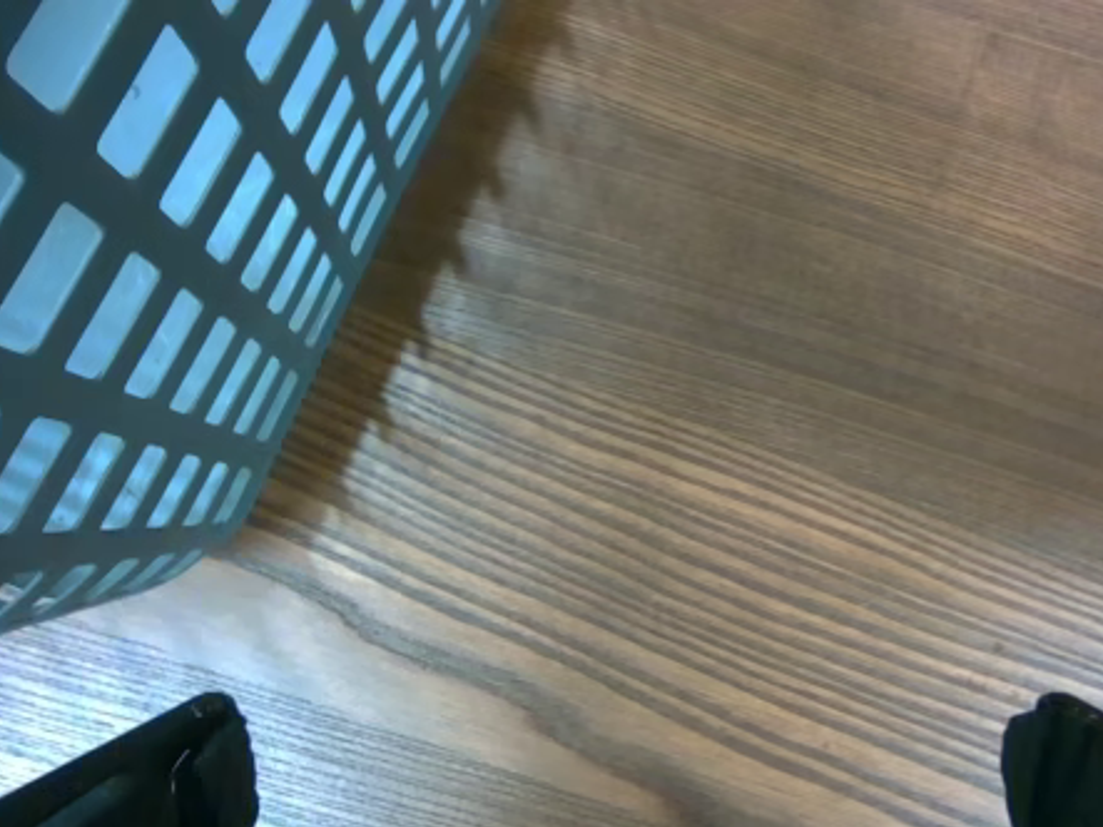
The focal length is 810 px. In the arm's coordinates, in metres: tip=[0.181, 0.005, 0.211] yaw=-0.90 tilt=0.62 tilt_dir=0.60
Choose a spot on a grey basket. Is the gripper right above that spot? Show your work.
Grey basket: at (128, 160)
Where the gripper would land: (610, 627)
Error right in the picture ≈ -0.093 m
Error up in the picture ≈ 0.093 m
Picture right, in the arm's axes = (cos(yaw), sin(yaw)) = (cos(-0.90), sin(-0.90)) = (0.622, -0.783)
Picture up, in the arm's axes = (-sin(yaw), cos(yaw)) = (0.783, 0.622)
Move = error right × picture right + error up × picture up = -0.093 × (0.622, -0.783) + 0.093 × (0.783, 0.622) = (0.015, 0.131) m
New position = tip + move = (0.181, 0.005) + (0.015, 0.131) = (0.196, 0.136) m
Distance to move = √(0.015² + 0.131²) = 0.132 m
Lined up (within 0.02 m)? 0.132 ≥ 0.02, so no
